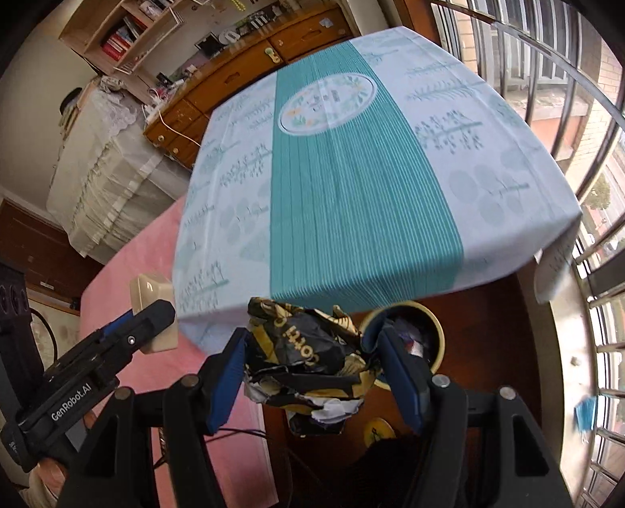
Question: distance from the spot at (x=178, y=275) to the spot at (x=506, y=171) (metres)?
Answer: 0.531m.

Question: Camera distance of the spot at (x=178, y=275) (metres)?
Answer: 0.405m.

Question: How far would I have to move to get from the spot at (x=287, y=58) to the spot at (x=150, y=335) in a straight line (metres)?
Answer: 1.165m.

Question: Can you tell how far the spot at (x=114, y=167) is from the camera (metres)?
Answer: 1.017m.

